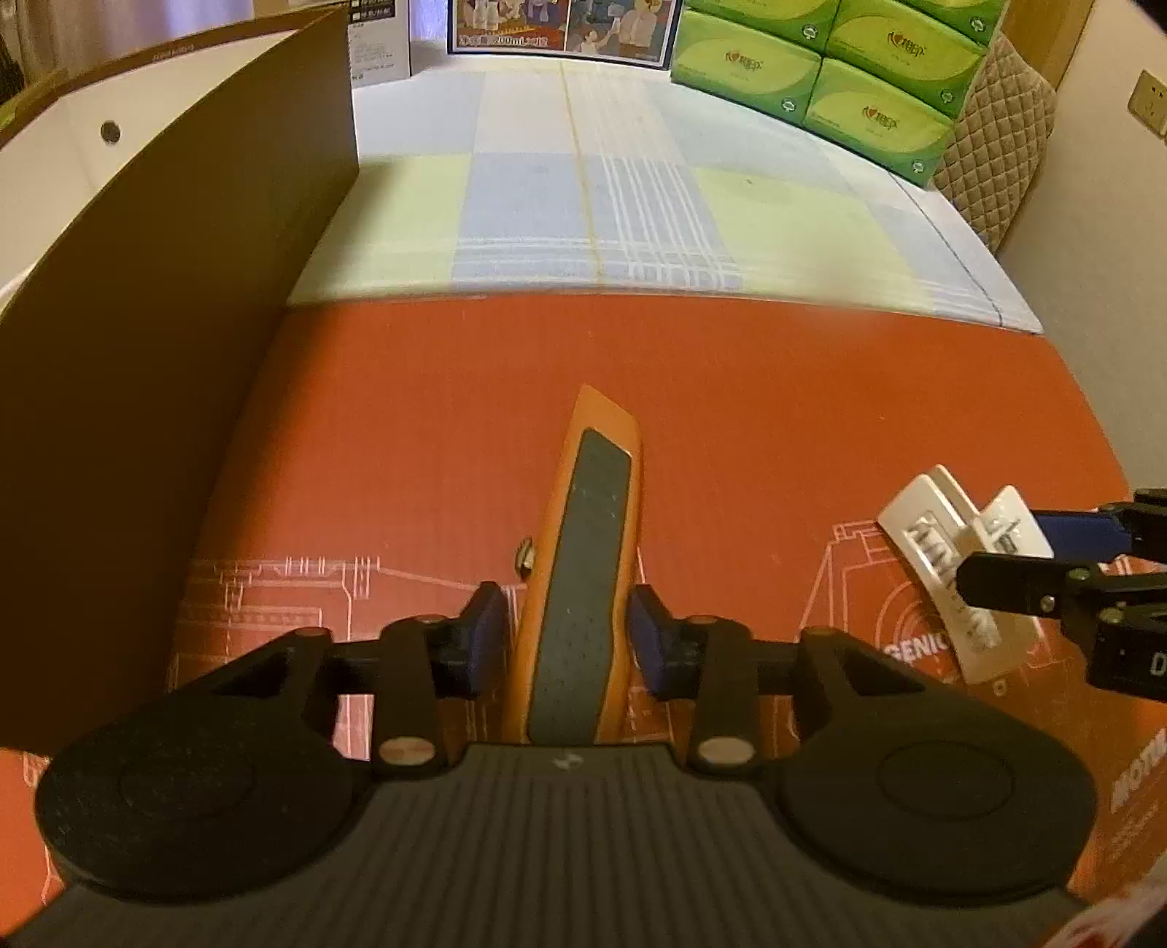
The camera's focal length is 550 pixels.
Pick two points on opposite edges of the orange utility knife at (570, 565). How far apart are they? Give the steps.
True size ≈ 3.0 cm
Edge pixels: (534, 562), (634, 573)
Apparent size = sqrt((634 - 534)^2 + (573 - 562)^2) = 101 px
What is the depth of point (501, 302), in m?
0.24
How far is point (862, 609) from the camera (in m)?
0.18
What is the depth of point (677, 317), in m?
0.25
